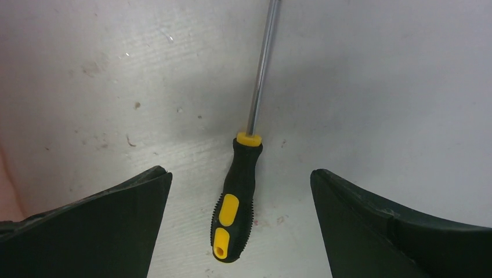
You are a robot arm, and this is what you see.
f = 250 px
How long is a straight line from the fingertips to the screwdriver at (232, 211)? 4.4 cm
